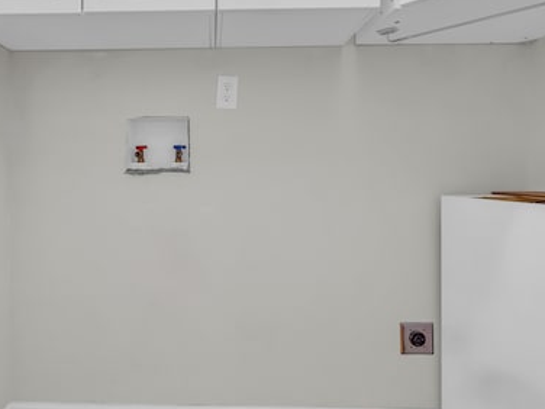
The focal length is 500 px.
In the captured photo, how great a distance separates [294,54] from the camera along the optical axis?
1710 mm

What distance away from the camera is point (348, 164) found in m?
1.76

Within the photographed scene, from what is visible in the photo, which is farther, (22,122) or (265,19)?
(22,122)

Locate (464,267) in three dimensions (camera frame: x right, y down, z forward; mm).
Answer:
(565, 185, 1616)

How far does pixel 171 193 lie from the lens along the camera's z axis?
1.71m

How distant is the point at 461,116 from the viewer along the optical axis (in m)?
1.78

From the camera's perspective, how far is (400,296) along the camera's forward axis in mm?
1800

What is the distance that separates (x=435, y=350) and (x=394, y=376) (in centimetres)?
16

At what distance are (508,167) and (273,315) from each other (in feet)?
3.06

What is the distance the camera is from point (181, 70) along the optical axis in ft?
5.49

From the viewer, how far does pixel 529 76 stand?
1.79m

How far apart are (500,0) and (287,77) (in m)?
0.66

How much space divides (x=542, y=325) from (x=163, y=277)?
1093 mm

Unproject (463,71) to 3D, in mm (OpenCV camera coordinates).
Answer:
(629, -448, 1768)

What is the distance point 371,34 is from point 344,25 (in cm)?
17

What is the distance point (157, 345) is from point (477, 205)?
112cm

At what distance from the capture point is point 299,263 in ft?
5.79

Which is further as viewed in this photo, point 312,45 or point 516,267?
point 312,45

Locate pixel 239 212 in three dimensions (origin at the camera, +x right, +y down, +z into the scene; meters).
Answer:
(-0.12, 0.03, 1.74)

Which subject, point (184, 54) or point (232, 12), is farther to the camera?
point (184, 54)

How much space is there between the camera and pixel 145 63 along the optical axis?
1660mm
